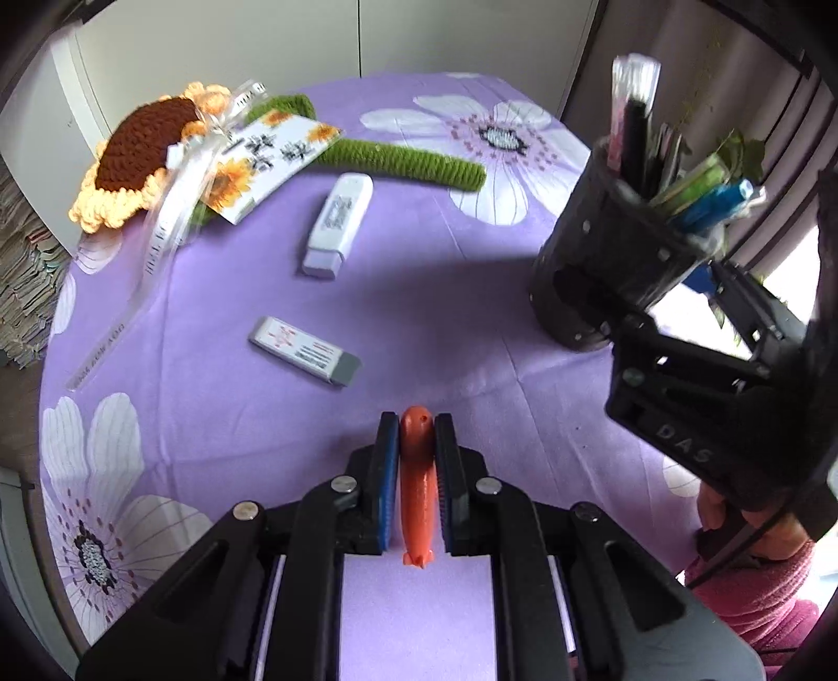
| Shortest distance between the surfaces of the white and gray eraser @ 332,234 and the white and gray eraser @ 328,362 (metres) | 0.03 |
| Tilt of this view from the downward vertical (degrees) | 25 |
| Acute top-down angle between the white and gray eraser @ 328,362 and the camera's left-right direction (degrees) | 24 |
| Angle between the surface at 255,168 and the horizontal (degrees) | 7 |
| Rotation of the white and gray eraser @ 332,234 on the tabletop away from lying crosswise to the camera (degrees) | 79 |
